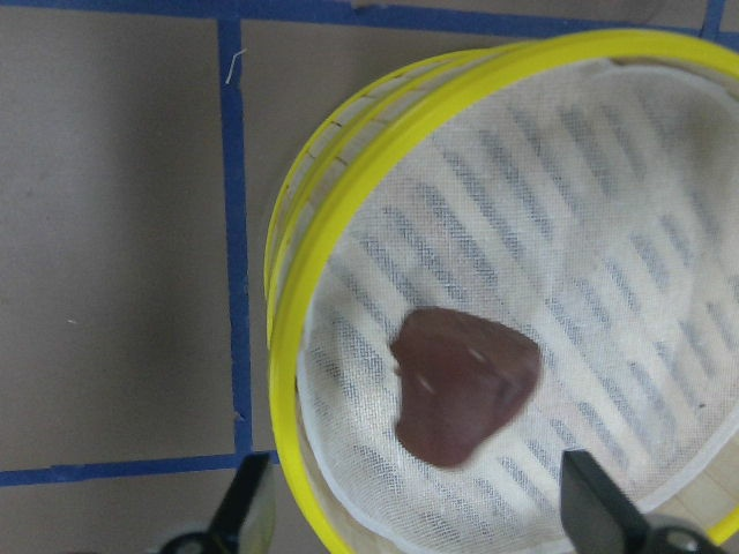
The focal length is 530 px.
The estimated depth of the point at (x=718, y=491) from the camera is 24.2 centimetres.
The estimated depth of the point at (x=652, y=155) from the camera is 20.0 centimetres.
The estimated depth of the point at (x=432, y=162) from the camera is 18.5 centimetres.
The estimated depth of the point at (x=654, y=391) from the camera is 23.9 centimetres.
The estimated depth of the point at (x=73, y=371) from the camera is 27.5 centimetres.
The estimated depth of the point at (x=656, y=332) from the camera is 22.8 centimetres.
